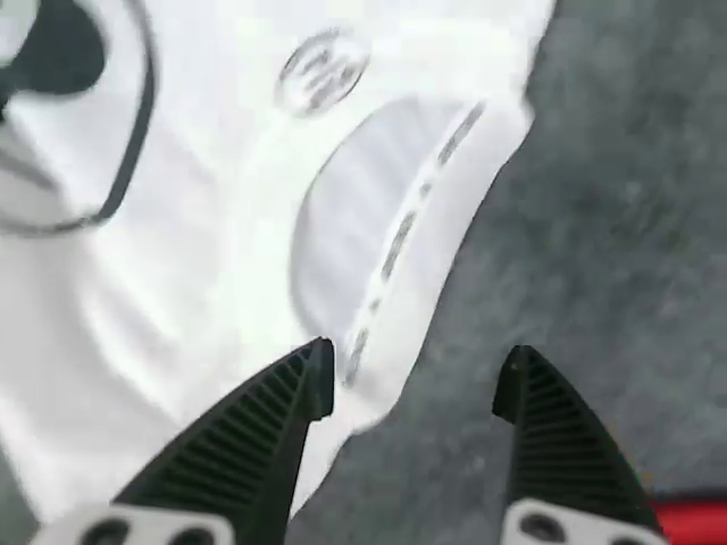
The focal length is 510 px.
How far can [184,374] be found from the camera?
211 millimetres

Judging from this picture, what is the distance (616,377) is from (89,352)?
22.2 cm

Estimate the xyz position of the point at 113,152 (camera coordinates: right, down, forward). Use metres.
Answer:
(-0.094, -0.043, 0.185)

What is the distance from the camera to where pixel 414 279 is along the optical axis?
0.680ft

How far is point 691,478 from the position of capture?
9.79 inches

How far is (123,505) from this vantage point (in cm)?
7.5

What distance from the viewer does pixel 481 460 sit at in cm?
23.5

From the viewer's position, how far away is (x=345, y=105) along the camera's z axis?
0.186 m

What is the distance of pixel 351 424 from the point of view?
224 millimetres

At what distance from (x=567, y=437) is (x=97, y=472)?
0.681 ft

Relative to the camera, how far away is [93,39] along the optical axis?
173 mm

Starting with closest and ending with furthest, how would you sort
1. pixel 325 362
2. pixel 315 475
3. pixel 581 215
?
pixel 325 362, pixel 581 215, pixel 315 475

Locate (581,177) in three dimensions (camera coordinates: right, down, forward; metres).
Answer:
(0.080, -0.037, 0.200)

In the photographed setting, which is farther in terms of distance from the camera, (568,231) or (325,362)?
(568,231)

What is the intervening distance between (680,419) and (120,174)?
10.27 inches

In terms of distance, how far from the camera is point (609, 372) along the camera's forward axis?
0.744 feet

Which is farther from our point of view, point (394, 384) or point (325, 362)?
point (394, 384)

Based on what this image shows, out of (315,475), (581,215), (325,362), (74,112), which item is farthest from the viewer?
(315,475)

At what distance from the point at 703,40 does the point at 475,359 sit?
14.9 cm

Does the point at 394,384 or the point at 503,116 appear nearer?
the point at 503,116

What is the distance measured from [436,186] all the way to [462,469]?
0.130 metres

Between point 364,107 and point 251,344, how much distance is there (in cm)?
10.4

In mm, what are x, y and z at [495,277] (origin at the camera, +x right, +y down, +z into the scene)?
(49, 2, 209)
